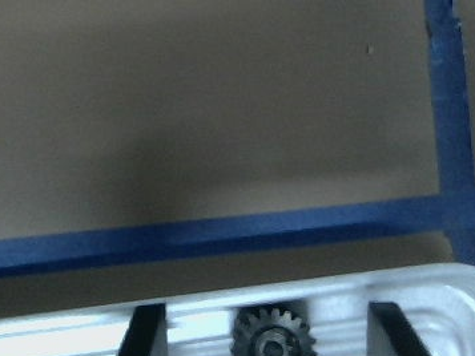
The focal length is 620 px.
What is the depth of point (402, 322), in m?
0.144
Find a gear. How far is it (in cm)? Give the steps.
Location: (273, 342)
Opposite edges: (232, 352), (314, 352)
Apparent size = 314 − 232 = 82 px
True size ≈ 2.0 cm
Distance = focal length × true size / apparent size = 620 × 2.0 / 82 = 15.1 cm
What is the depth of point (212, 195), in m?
0.166
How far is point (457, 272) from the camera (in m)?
0.153
